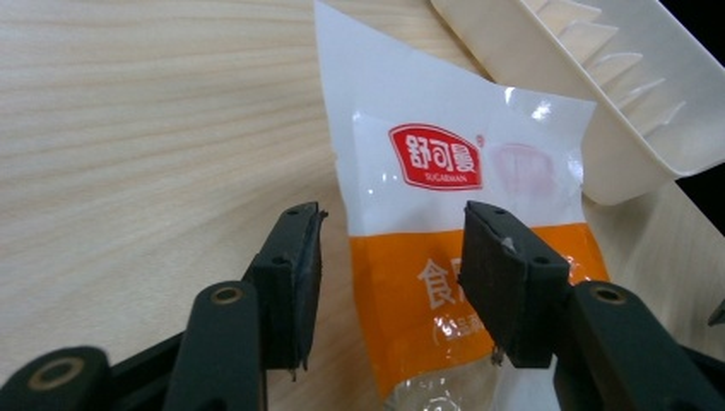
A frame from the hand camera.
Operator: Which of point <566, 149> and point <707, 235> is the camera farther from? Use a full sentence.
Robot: Between point <566, 149> and point <707, 235>, the one lying at greater depth is point <707, 235>.
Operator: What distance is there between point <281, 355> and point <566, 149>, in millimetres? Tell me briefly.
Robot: Straight-line distance, point <281, 355> to point <566, 149>: 161 mm.
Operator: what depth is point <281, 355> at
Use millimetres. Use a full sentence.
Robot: Measured from the camera, point <281, 355> is 72 mm away.
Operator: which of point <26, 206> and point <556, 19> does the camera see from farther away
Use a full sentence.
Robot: Between point <26, 206> and point <556, 19>, the more distant from the lens is point <556, 19>.
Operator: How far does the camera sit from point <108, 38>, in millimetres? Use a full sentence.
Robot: From the viewpoint of this photo, point <108, 38> is 127 mm away.
